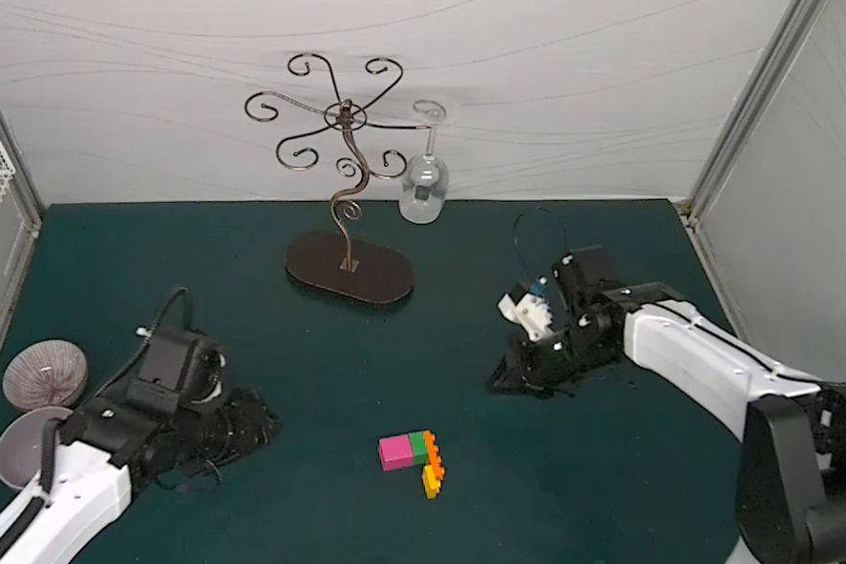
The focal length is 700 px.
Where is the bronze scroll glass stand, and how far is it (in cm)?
(333, 263), 112.9 cm
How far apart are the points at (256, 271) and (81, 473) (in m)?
0.635
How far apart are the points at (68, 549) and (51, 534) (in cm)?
2.9
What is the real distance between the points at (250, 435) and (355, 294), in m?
0.439
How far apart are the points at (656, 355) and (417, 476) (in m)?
0.386
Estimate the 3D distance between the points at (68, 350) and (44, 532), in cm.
54.9
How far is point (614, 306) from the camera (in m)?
0.682
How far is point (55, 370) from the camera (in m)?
1.001
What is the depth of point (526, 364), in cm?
81.8
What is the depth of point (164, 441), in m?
0.583
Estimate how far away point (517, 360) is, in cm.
81.7
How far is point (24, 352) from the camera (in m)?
0.972
